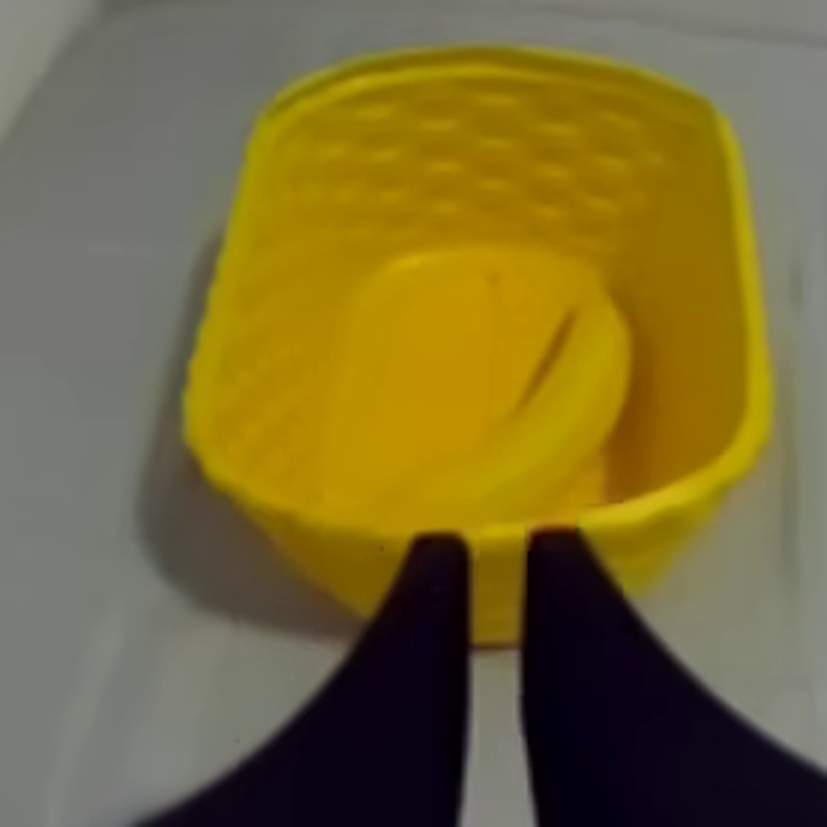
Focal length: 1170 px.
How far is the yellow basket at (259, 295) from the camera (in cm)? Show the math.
Physical size ≈ 19.8 cm
Opposite edges: (213, 267), (767, 411)
Size in pixels = sqrt((767 - 213)^2 + (411 - 267)^2) = 572 px
Depth = focal length * physical size / size in pixels = 1170 * 19.8 / 572 = 40.5 cm
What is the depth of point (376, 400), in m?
0.51
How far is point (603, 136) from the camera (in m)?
0.49
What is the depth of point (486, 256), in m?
0.54
